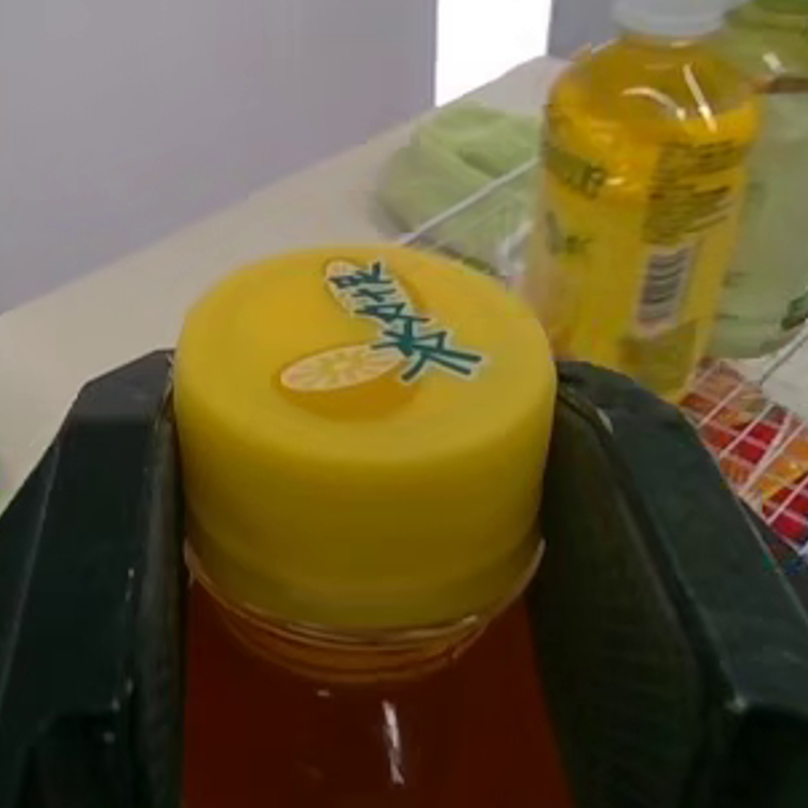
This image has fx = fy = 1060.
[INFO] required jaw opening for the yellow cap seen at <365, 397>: 3 centimeters
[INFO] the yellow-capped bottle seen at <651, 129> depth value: 30 centimeters
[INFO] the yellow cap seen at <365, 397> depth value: 8 centimeters
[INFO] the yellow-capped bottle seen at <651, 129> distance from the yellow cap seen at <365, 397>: 24 centimeters
